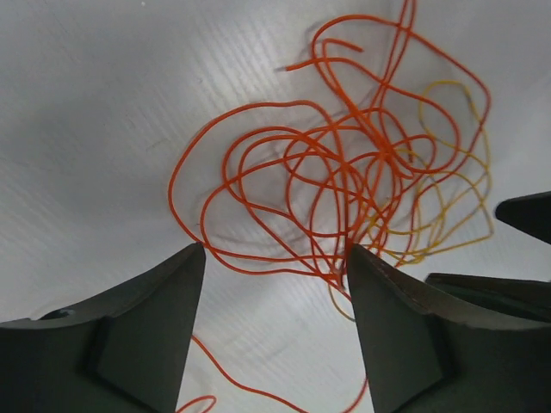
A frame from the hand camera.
<question>How far off is the point at x=442, y=189 from whoever took this picture in cm?</question>
<answer>20.7 cm</answer>
<question>Tell me the distance between the camera and the point at x=100, y=23. [cm]</question>
<answer>13.2 cm</answer>
<question>In this picture, how far from the camera is the point at x=332, y=121 in cm?</question>
<answer>17.2 cm</answer>
